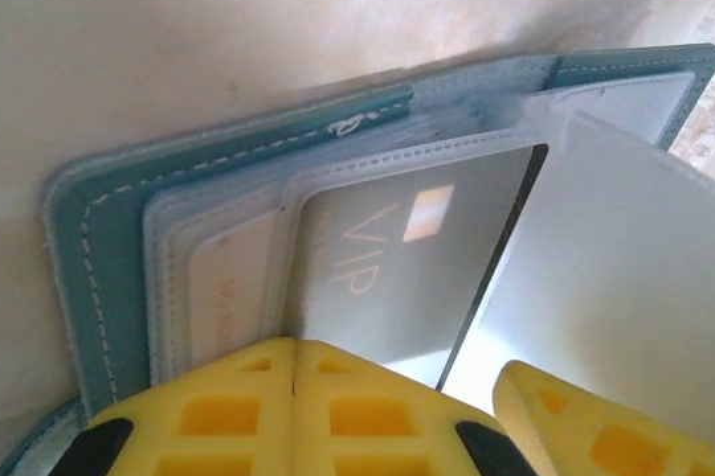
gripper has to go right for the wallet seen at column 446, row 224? Yes
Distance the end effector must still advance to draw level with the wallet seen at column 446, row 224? In the pointing direction, the distance still to close between the jaws and the wallet seen at column 446, row 224 is 0.5 inches.
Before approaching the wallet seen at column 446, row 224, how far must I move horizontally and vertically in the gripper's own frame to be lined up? To line the gripper up with the wallet seen at column 446, row 224 in its own frame, it should move 1.1 inches right and 0.9 inches up.
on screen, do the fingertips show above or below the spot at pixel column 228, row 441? In the photo, the fingertips are above the spot at pixel column 228, row 441.
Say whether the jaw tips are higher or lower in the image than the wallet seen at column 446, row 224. In the image, the jaw tips appear lower than the wallet seen at column 446, row 224.
